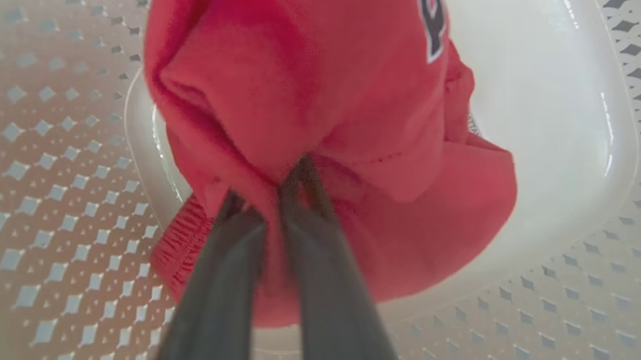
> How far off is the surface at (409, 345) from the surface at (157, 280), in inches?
Roughly 5.2 inches
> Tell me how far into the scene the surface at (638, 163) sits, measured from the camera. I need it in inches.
Roughly 9.6 inches
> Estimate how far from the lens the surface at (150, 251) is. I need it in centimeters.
Roughly 18.1 centimeters
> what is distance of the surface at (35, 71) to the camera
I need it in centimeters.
Roughly 12.4 centimeters
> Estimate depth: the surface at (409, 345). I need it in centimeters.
Roughly 23.1 centimeters
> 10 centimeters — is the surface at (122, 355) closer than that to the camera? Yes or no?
No
